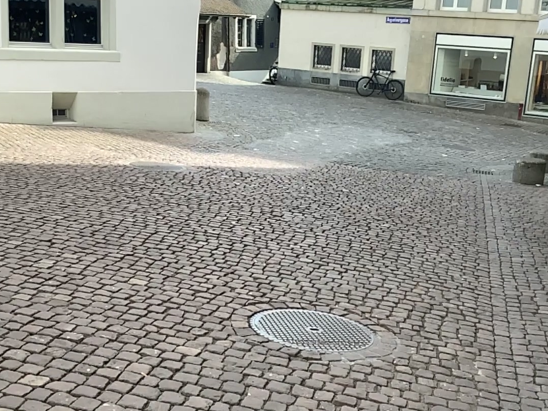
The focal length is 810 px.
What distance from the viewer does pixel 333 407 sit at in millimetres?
3502

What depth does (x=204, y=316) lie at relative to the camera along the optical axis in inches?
175

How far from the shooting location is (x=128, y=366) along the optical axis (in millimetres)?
3663

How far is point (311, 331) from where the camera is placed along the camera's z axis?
4415mm

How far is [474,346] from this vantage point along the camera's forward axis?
4591 millimetres

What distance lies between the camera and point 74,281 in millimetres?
4772

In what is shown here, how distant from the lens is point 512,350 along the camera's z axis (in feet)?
15.1
